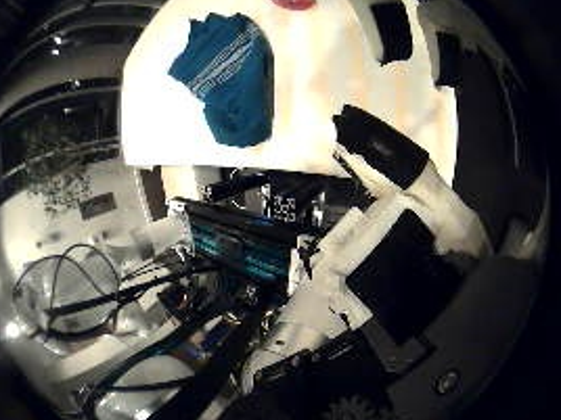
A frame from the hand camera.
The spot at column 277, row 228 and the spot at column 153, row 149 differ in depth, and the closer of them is the spot at column 277, row 228.
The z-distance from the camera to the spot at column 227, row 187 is 18 inches.
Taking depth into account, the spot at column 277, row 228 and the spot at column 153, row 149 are 26 inches apart.
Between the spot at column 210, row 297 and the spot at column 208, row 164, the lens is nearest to the spot at column 208, row 164.
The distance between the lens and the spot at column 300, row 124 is 10 inches.
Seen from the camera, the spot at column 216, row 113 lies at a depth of 11 inches.
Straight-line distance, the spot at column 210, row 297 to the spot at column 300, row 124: 25 inches.
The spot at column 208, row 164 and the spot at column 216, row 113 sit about 6 inches from each other.
